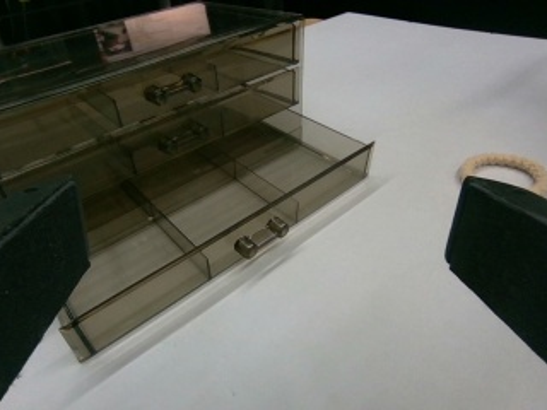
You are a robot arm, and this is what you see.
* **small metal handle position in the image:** <262, 236>
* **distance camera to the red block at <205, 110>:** Red block not found
